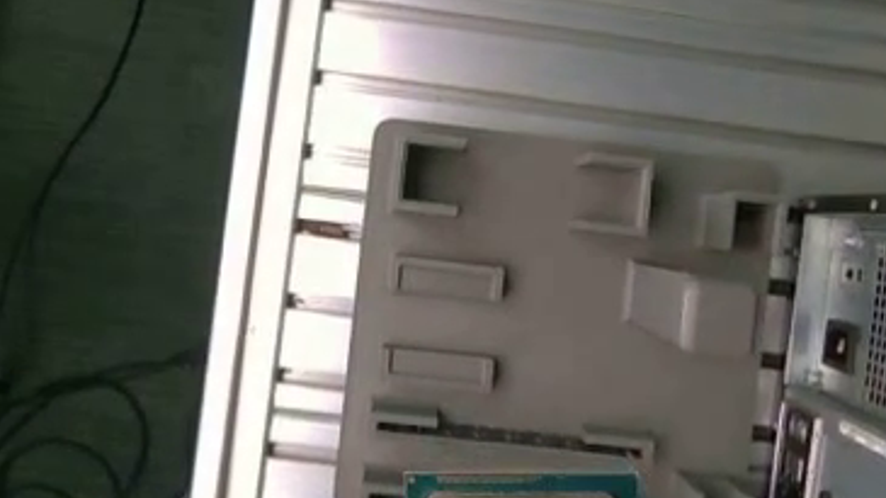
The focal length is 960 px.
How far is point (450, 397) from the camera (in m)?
0.506
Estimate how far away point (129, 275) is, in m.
1.346
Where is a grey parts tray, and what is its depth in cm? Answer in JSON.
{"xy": [566, 312], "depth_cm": 50.9}
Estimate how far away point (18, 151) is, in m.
1.344
